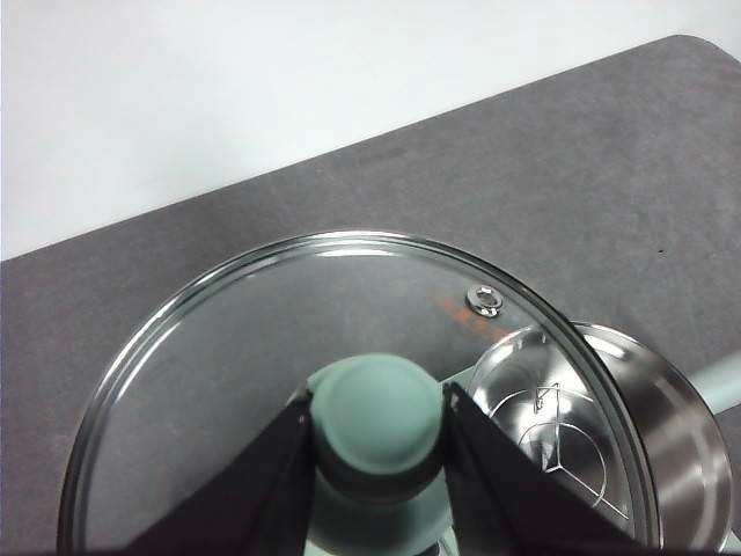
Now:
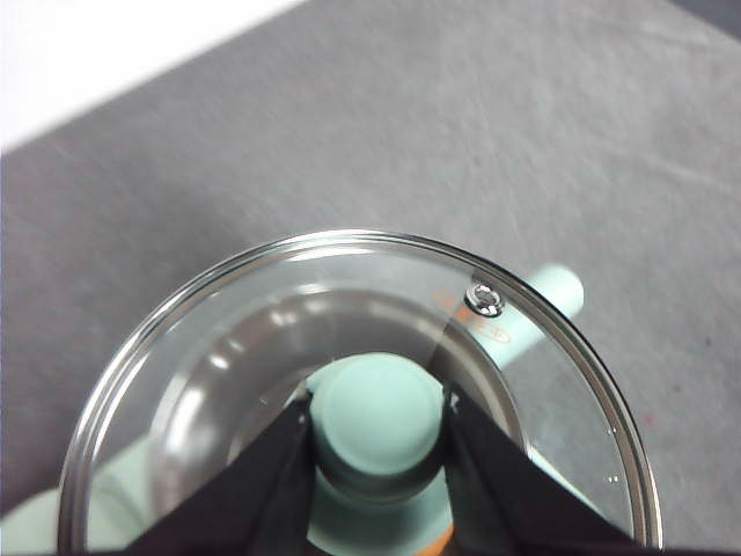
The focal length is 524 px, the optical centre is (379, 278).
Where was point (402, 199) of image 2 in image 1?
[592, 269]
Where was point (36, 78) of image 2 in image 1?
[329, 119]
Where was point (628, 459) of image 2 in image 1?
moved
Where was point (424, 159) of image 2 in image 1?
[614, 239]
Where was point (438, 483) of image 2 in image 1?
moved
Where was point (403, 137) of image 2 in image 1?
[598, 217]
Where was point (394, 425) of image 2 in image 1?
moved
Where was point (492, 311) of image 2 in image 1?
moved
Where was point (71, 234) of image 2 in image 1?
hidden
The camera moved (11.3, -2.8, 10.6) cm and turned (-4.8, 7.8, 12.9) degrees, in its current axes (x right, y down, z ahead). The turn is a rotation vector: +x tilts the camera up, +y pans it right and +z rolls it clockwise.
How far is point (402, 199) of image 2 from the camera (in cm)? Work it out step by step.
Same point in image 1: (592, 269)
Lens distortion: small
Corrected for the turn = (592, 269) rotated by (4.8, -7.8, -12.9) degrees = (503, 189)
Parallax in x = 503 - 402 = 101 px
Pixels from centre = 503 - 379 = 124 px
Depth = (focal length · move right - pixels from centre · move ahead) / parallax = (524 · 11.3 - 124 · 10.6) / 101 = (5921.2 - 1314.4) / 101 = 4606.8 / 101 = 45.6 cm
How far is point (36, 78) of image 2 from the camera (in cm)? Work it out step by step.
Same point in image 1: (329, 119)
Lens distortion: small
Corrected for the turn = (329, 119) rotated by (4.8, -7.8, -12.9) degrees = (212, 89)
Parallax in x = 212 - 36 = 176 px
Pixels from centre = 212 - 379 = -167 px
Depth = (focal length · move right - pixels from centre · move ahead) / parallax = (524 · 11.3 - (-167) · 10.6) / 176 = (5921.2 - (-1770.2)) / 176 = 7691.4 / 176 = 43.7 cm
